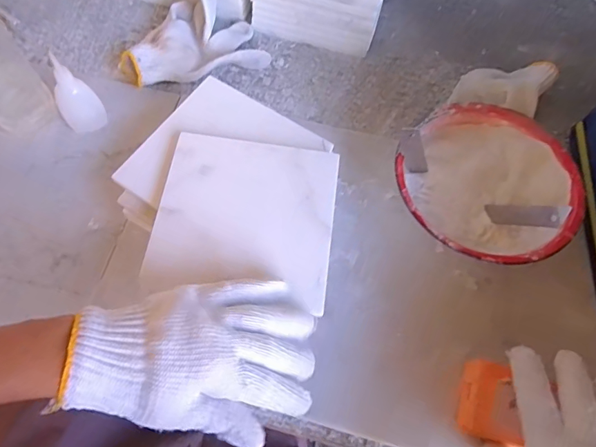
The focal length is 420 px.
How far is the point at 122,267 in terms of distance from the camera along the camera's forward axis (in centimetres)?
38.8

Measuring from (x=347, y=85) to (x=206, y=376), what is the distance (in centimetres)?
39.7

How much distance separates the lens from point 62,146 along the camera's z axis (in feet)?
1.42

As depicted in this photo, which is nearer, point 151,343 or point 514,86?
point 151,343

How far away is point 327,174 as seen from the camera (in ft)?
1.28

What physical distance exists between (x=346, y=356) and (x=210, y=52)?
38.3 cm

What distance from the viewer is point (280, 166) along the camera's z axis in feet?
1.25

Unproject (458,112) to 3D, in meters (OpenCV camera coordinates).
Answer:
(0.160, -0.112, 0.452)

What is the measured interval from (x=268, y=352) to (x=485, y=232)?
0.25 metres

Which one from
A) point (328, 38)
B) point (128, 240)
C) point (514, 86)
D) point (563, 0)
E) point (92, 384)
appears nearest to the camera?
point (92, 384)

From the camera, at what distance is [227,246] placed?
1.140 feet

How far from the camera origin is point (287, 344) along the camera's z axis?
30.7 cm

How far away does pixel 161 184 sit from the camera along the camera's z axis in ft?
1.20

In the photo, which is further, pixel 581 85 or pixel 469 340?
pixel 581 85

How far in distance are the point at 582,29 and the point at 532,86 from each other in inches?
8.87

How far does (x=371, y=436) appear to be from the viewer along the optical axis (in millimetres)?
368

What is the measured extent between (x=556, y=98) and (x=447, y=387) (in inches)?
14.87

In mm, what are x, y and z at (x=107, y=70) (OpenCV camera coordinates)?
(-235, -189, 495)

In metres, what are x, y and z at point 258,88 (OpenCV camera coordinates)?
(-0.049, -0.162, 0.505)

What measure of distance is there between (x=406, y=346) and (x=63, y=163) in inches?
15.58

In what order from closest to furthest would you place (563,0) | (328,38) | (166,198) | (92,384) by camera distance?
(92,384)
(166,198)
(328,38)
(563,0)

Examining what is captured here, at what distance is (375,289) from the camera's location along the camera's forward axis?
0.42m

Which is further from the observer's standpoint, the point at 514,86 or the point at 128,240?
the point at 514,86
